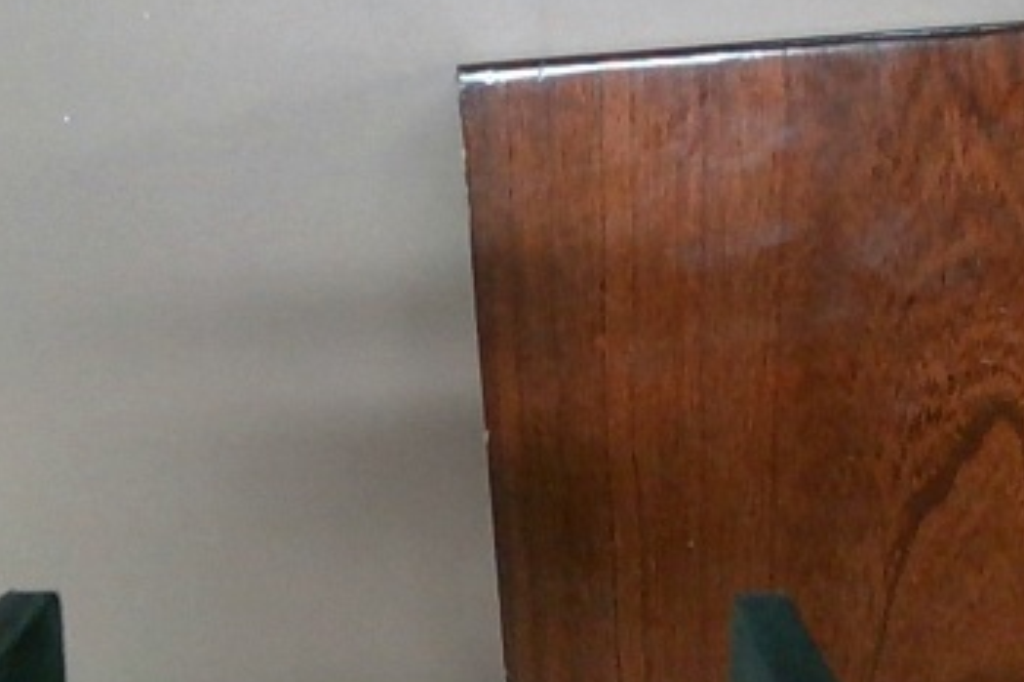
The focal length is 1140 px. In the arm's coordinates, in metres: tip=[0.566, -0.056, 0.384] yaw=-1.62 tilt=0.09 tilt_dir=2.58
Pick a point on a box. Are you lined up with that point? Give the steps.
Box: pixel (925, 437)
Going straight down, the gripper lands at: (479, 202)
Offset right in the image ≈ 0.143 m
Offset up in the image ≈ -0.040 m
Image right, in the arm's axes = (cos(yaw), sin(yaw)) = (cos(-1.62), sin(-1.62)) = (-0.049, -0.999)
Image up, in the arm's axes = (-sin(yaw), cos(yaw)) = (0.999, -0.049)
Move = offset right * image right + offset up * image up = 0.143 * (-0.049, -0.999) + (-0.040) * (0.999, -0.049) = (-0.047, -0.141) m
Target = tip + move = (0.566, -0.056) + (-0.047, -0.141) = (0.519, -0.197) m
Distance to move = sqrt((-0.047)^2 + (-0.141)^2) = 0.149 m
Lined up (within 0.02 m)? 0.149 >= 0.02, so no
